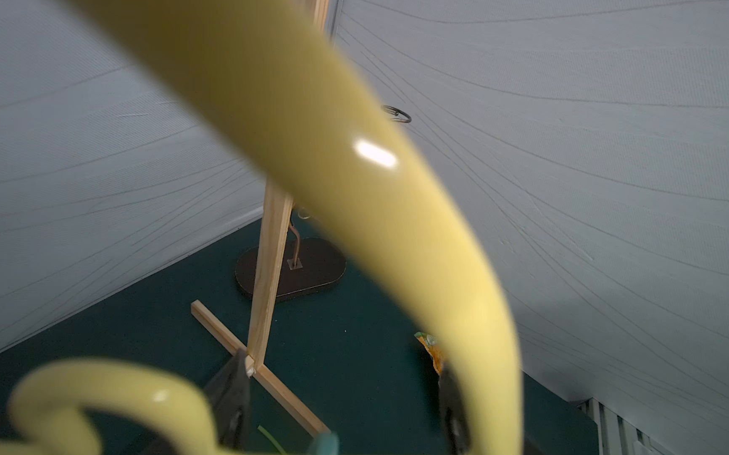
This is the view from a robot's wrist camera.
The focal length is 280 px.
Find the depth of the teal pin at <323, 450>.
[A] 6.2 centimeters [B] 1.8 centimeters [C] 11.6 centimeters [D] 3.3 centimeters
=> [A] 6.2 centimeters
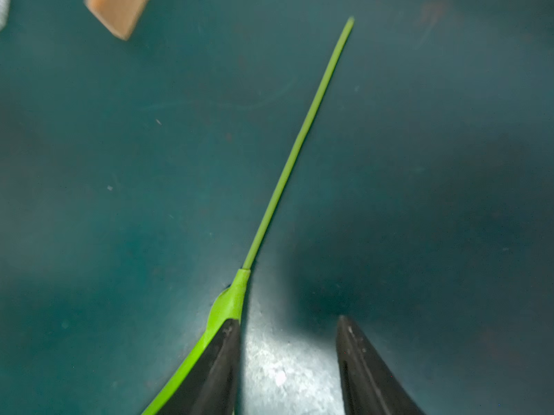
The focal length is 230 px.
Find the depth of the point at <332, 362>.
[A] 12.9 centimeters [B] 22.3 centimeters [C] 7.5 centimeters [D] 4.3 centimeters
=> [A] 12.9 centimeters
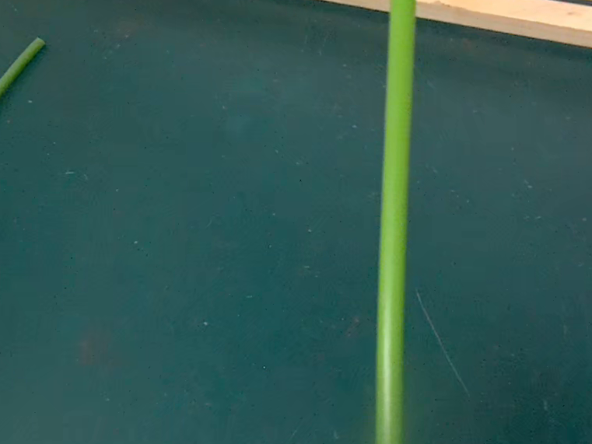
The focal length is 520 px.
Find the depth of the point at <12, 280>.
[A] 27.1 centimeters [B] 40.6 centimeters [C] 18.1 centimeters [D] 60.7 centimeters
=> [A] 27.1 centimeters
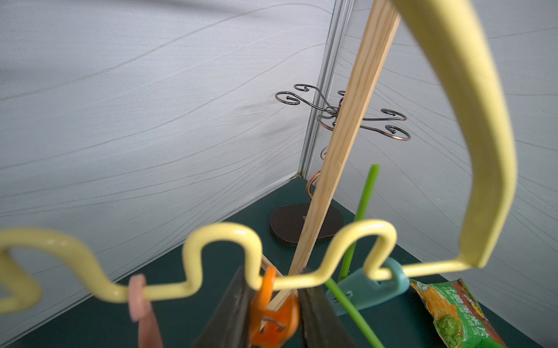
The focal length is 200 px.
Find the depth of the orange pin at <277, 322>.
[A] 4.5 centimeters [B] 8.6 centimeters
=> [B] 8.6 centimeters
